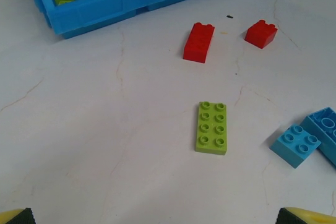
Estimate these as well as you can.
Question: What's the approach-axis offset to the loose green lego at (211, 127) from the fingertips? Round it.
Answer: 0.17 metres

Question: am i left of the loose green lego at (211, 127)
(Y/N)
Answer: Y

